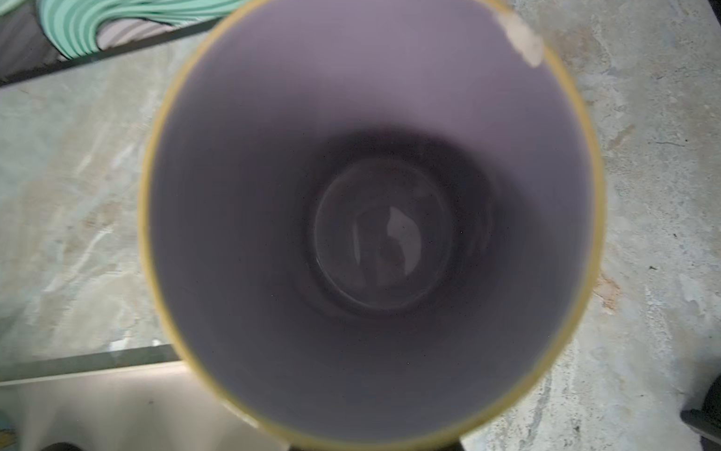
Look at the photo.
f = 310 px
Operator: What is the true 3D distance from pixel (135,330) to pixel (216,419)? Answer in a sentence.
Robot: My estimate is 0.11 m.
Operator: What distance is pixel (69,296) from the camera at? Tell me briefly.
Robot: Estimated at 0.33 m.
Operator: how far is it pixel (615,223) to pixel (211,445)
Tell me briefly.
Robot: About 0.35 m apart.
